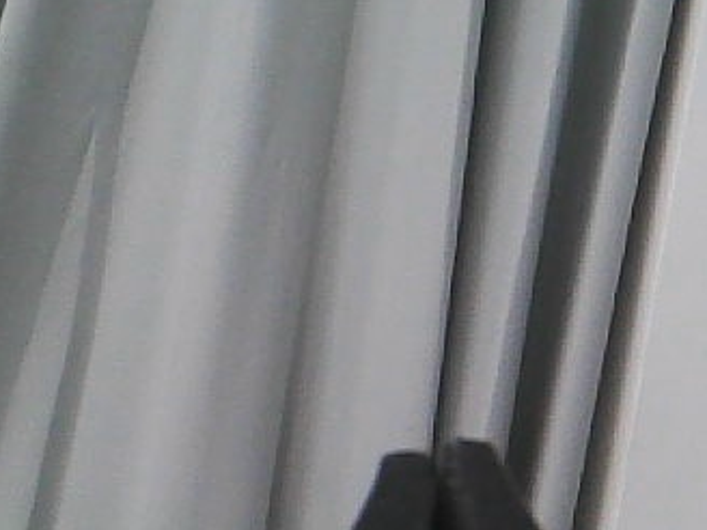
the spot at pixel (585, 462) z-depth: 82.4 cm
depth at the spot at pixel (350, 438): 80.7 cm
the spot at pixel (604, 332) camera depth: 81.5 cm
the spot at pixel (44, 242) camera distance: 81.1 cm
the spot at pixel (78, 72) camera depth: 81.3 cm
3D distance between the spot at pixel (585, 462) and the spot at pixel (44, 242): 44.6 cm
camera range to the spot at pixel (624, 319): 83.1 cm
